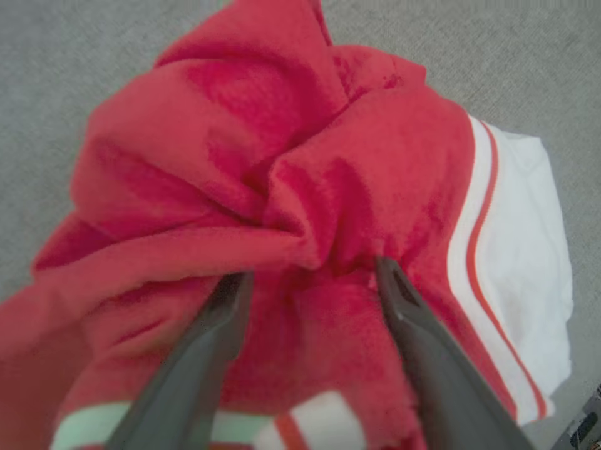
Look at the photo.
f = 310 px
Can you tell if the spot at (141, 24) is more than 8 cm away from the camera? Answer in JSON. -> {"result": true}
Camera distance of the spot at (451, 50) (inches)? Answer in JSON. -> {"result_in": 5.4}
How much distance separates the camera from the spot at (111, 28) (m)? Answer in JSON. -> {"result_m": 0.130}
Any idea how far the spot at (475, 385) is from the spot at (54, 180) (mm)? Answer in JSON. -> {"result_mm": 158}
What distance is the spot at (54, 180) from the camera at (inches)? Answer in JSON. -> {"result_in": 5.0}
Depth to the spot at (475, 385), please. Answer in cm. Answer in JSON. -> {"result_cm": 5.7}
